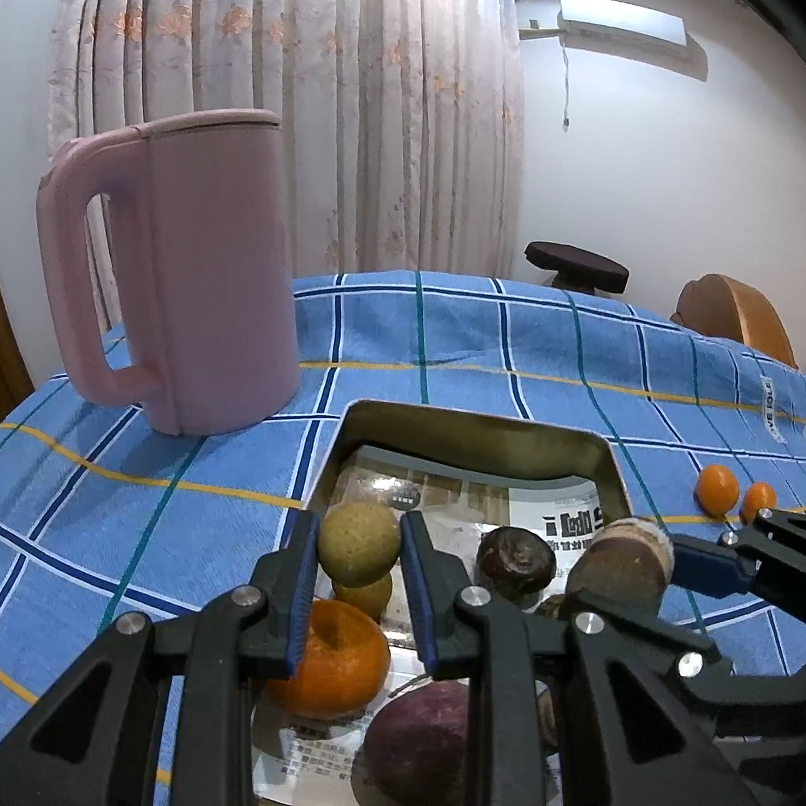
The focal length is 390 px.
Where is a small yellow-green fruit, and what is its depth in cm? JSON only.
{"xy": [360, 533], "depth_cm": 10.6}
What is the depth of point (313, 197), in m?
1.008
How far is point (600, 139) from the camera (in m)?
1.529
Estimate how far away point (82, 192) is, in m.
0.125
